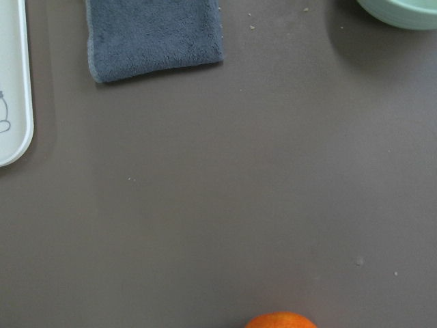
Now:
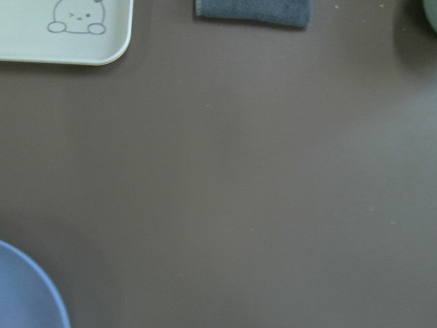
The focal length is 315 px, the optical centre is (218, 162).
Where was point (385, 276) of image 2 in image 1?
out of view
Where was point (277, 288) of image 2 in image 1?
out of view
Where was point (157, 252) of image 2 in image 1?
out of view
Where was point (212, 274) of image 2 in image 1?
out of view
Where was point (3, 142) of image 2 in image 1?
out of view
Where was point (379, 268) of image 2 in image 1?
out of view
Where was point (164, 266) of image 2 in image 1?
out of view
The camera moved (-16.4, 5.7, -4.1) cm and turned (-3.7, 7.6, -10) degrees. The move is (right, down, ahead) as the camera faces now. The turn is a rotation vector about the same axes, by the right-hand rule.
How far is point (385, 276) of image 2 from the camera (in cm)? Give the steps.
In image 1: out of view, so can't triangulate
Estimated depth ≈ 30.2 cm
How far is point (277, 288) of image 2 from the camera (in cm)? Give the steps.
In image 1: out of view, so can't triangulate
Estimated depth ≈ 30.1 cm
